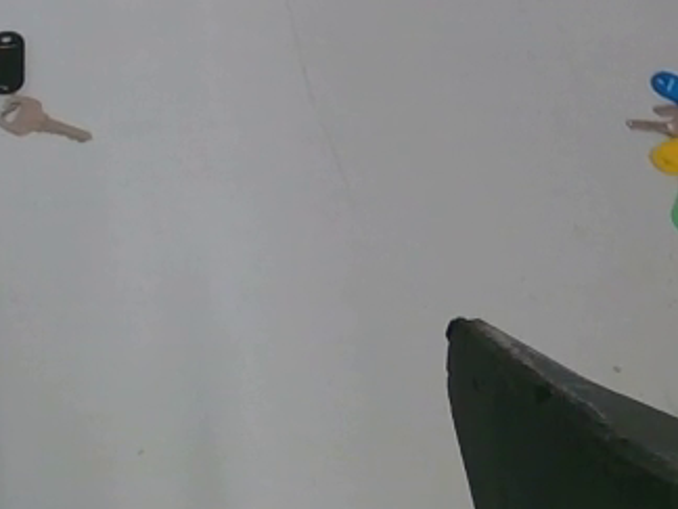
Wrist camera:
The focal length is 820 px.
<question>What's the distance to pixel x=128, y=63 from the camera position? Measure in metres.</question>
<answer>0.49 m</answer>
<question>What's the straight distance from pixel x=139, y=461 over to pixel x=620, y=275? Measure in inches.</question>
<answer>11 in</answer>
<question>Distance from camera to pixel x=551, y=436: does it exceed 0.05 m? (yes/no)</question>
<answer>Yes</answer>
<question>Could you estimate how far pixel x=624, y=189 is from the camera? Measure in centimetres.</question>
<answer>53 cm</answer>
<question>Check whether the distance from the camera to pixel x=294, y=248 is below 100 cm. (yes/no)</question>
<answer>Yes</answer>
